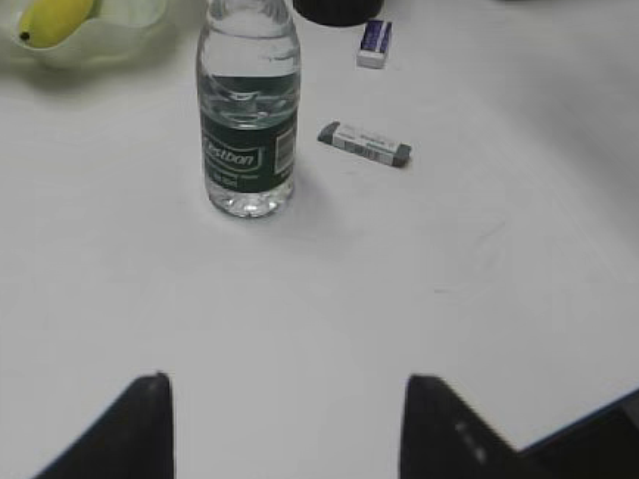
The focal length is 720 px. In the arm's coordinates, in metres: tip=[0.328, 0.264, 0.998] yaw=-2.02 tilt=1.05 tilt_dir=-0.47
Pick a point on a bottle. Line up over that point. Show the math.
Bottle: at (248, 83)
Where the gripper would land: below the image
Gap right in the image ≈ -0.012 m
Gap up in the image ≈ 0.246 m
Image right, in the arm's axes = (cos(yaw), sin(yaw)) = (cos(-2.02), sin(-2.02)) = (-0.434, -0.901)
Image up, in the arm's axes = (-sin(yaw), cos(yaw)) = (0.901, -0.434)
Move = gap right * image right + gap up * image up = -0.012 * (-0.434, -0.901) + 0.246 * (0.901, -0.434) = (0.227, -0.096) m
New position = tip + move = (0.328, 0.264) + (0.227, -0.096) = (0.555, 0.168) m
Distance to move = sqrt(0.227^2 + (-0.096)^2) = 0.246 m
Lined up already (within 0.02 m)? 0.246 >= 0.02, so no
